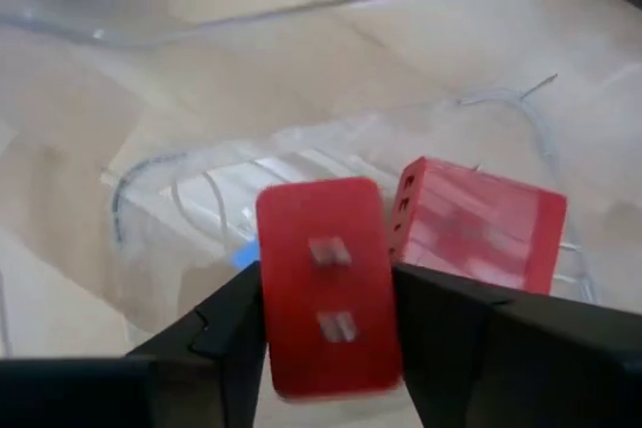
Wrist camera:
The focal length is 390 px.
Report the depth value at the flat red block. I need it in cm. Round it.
8
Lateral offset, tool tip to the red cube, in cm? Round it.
6 to the right
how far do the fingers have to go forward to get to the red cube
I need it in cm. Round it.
3
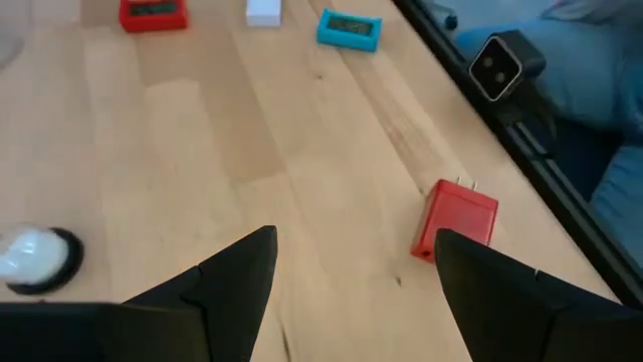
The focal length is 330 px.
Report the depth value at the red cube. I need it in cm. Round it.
23
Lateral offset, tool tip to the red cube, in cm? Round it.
8 to the right
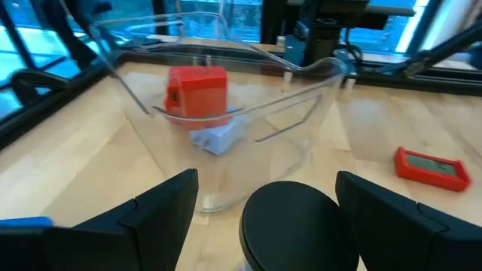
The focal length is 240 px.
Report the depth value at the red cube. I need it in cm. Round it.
23
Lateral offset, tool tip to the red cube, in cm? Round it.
5 to the left
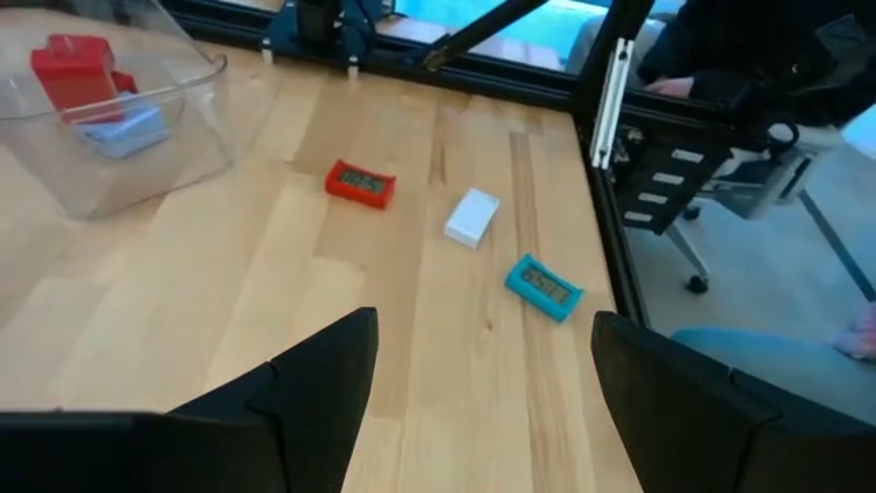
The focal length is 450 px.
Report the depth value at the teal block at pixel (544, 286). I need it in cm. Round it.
40
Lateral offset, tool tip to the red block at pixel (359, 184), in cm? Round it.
9 to the left
